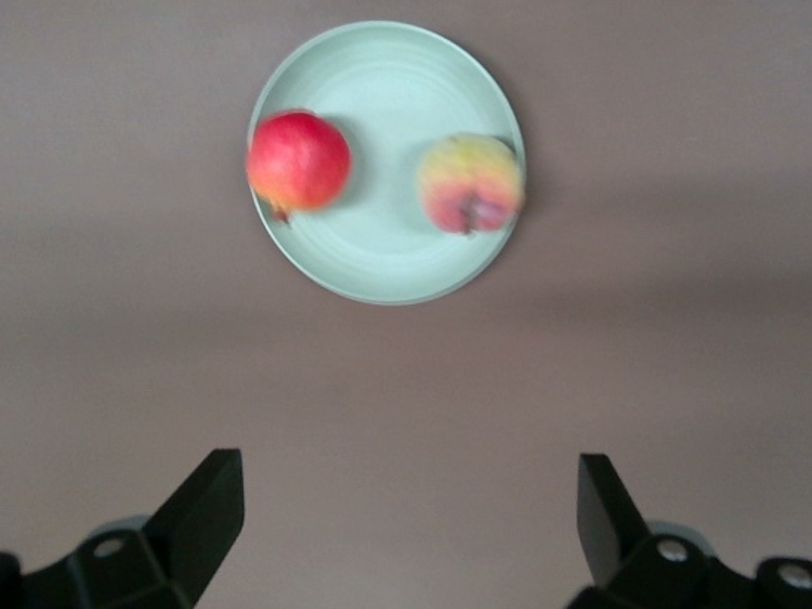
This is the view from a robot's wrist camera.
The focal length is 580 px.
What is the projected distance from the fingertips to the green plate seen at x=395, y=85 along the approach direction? 32.3cm
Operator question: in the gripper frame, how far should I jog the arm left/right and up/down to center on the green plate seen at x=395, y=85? 3.3cm left and 16.1cm up
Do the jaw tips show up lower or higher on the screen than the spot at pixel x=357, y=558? higher
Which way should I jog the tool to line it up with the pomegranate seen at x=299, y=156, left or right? left
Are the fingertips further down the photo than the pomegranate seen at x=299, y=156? yes
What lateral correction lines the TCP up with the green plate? 3.3cm left
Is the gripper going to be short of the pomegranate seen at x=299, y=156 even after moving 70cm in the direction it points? no
